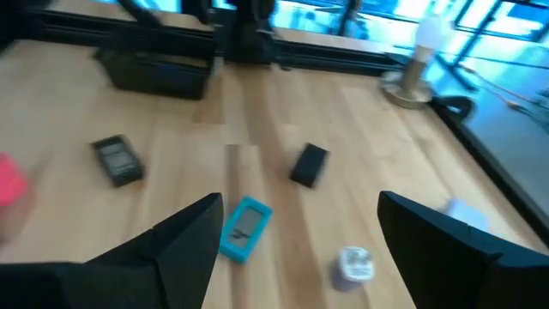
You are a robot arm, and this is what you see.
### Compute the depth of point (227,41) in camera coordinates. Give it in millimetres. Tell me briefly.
From the viewpoint of this photo, point (227,41) is 515 mm away.

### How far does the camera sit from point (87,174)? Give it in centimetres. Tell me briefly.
The z-distance from the camera to point (87,174) is 29.9 cm.

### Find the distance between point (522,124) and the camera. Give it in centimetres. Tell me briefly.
In this image, the depth of point (522,124) is roughly 248.9 cm.

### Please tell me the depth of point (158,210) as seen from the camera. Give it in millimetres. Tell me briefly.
Point (158,210) appears at a camera distance of 288 mm.

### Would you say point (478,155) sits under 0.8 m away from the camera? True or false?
true

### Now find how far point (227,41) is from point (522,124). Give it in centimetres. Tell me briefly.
The real-world distance between point (522,124) and point (227,41) is approximately 302.3 cm.

